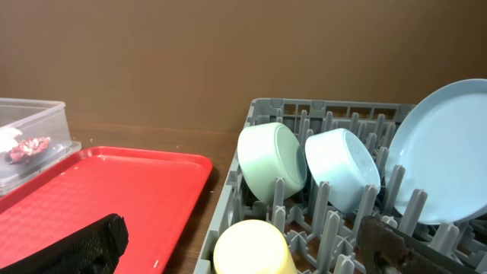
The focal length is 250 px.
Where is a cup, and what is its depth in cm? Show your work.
Location: (251, 252)
Edges: (215, 246), (287, 246)
Apparent size = 287 - 215 = 72 px
Actual size: about 5.5 cm
Distance from the camera = focal length * actual size / apparent size = 250 * 5.5 / 72 = 19.1 cm
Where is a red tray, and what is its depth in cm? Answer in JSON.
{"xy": [138, 183], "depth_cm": 43.8}
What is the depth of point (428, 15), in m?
0.48
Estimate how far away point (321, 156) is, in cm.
31.3
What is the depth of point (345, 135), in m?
0.33
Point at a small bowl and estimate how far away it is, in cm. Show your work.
Location: (340, 160)
Edges: (317, 134), (362, 194)
Apparent size = sqrt((362 - 317)^2 + (194 - 134)^2) = 75 px
Actual size: about 9.5 cm
Distance from the camera = focal length * actual size / apparent size = 250 * 9.5 / 75 = 31.7 cm
